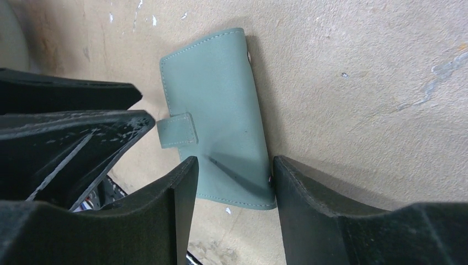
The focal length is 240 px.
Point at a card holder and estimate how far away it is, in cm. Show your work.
Pixel: (214, 99)
Opposite edges: (194, 42), (224, 203)
Span in pixels = sqrt((224 - 194)^2 + (203 - 42)^2) = 164 px
Real span: about 10.6 cm
Depth = focal length * real span / span in pixels = 240 * 10.6 / 164 = 15.5 cm
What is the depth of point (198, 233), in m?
0.243
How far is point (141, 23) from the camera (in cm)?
20.1
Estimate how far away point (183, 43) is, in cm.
17.6
